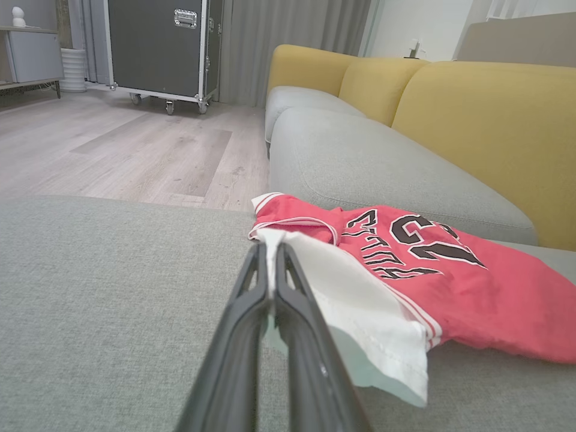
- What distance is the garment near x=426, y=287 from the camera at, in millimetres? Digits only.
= 237
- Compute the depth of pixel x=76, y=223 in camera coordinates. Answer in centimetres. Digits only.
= 29.3
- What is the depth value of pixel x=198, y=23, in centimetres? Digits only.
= 209.3
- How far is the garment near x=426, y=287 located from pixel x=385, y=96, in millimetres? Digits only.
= 1624
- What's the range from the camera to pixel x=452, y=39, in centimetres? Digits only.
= 167.3
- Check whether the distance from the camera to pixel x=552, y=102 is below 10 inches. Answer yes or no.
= no
